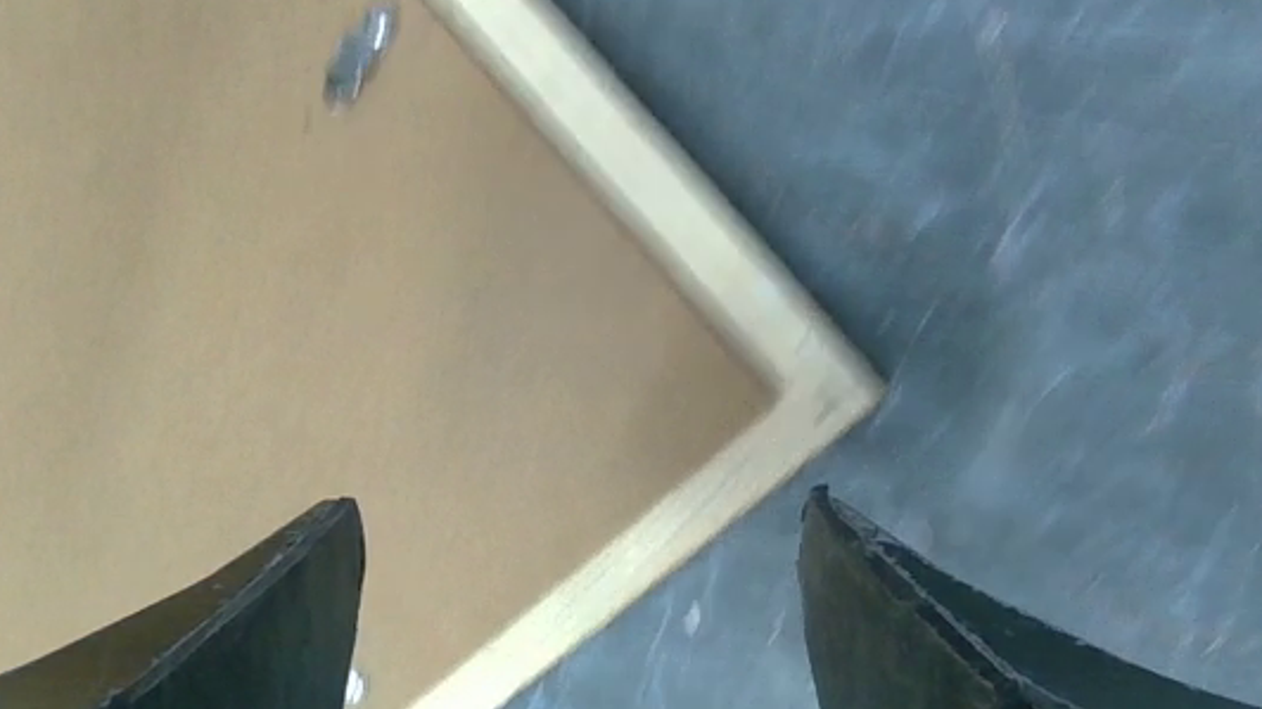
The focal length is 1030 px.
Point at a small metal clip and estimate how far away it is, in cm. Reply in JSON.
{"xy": [361, 46], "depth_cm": 21.7}
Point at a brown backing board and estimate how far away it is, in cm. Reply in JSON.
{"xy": [46, 304], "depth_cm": 25.1}
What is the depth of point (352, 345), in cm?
22.9
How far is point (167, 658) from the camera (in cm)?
8.6
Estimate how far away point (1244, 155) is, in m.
0.198
